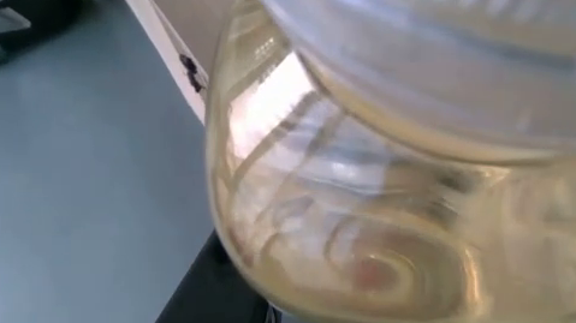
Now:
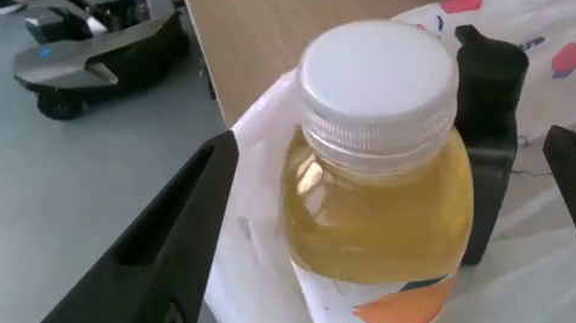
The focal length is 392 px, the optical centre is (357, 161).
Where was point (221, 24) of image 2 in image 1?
[190, 17]
